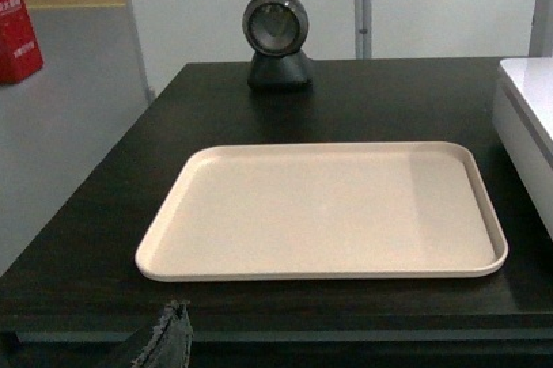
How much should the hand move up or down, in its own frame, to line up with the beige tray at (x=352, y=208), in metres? 0.209 metres down
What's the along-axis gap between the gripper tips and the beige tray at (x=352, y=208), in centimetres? 35.6 centimetres
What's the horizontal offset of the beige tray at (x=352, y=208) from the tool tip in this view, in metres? 0.011 metres to the left
